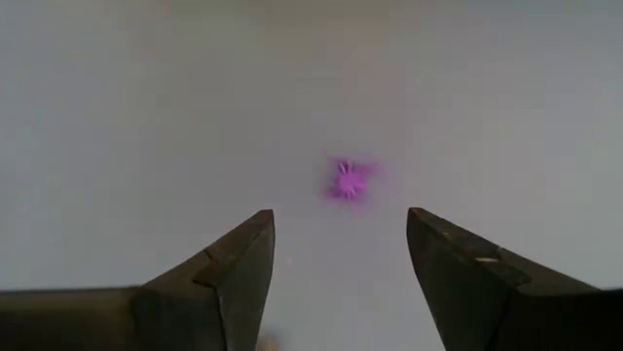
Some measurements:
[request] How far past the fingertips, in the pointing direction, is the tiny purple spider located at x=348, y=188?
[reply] 0.050 meters.
